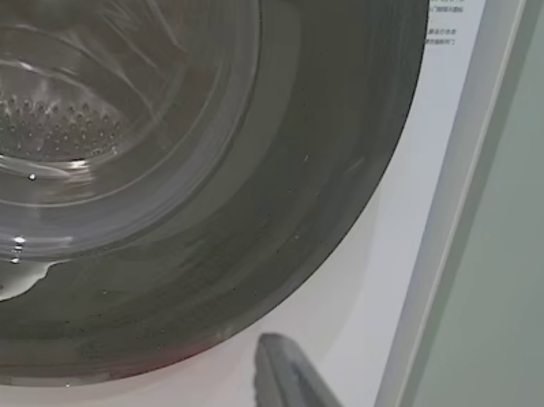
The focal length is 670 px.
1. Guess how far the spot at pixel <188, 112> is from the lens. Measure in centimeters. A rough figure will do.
49 cm
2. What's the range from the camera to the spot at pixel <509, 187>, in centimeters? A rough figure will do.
57 cm
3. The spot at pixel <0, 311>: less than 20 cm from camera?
no
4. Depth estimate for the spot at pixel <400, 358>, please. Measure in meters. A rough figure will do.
0.66 m
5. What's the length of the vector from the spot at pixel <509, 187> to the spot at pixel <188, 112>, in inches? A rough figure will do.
10 in
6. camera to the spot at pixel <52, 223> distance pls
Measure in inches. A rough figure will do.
20 in
